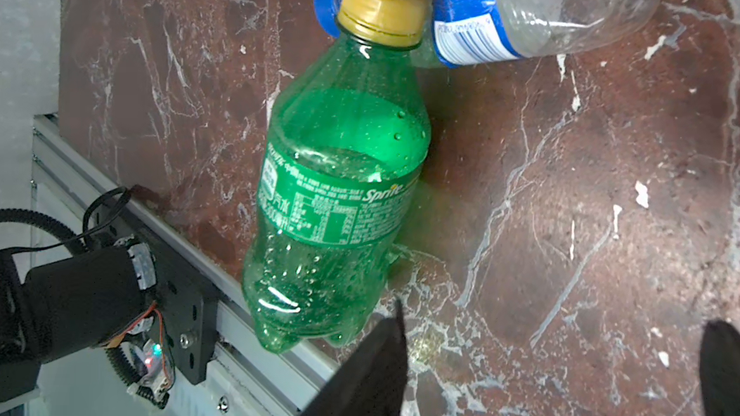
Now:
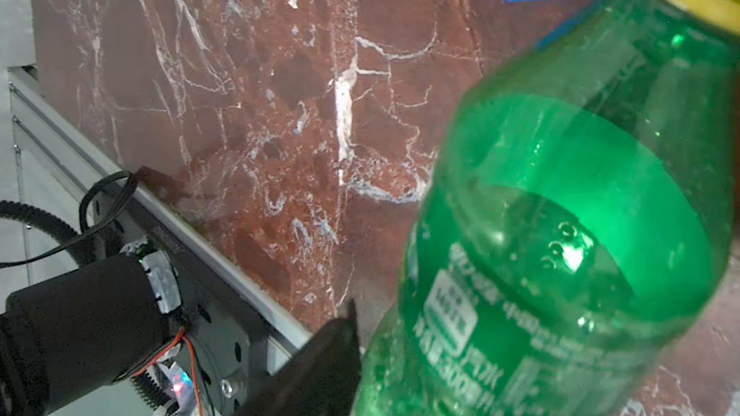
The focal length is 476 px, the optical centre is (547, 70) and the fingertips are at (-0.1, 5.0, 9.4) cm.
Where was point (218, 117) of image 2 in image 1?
[192, 135]
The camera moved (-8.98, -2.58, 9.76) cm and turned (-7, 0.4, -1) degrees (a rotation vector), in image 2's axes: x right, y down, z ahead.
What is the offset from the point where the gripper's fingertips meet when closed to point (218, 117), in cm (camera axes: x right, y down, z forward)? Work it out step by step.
In image 1: (192, 135)
Lens distortion: small
Without the rotation = (192, 135) rotated by (7, -0.4, 1) degrees = (189, 70)
Shift in y = 70 - 117 = -47 px
Pixels from centre = 70 - 70 = 0 px
Depth = (focal length * move down - pixels from centre * move ahead) / shift = (476 * (-2.58) - 0 * 9.76) / (-47) = (-1228.08 - 0) / (-47) = -1228.08 / (-47) = 26.1 cm
Right of the camera: about -18.1 cm
Down from the camera: about 2.4 cm
From the fingertips = (right, down, depth) - fingertips = (-18.1, 2.4, 26.1) - (-0.1, 5.0, 9.4) = (-18.0, -2.6, 16.7) cm
Between the fingers? no
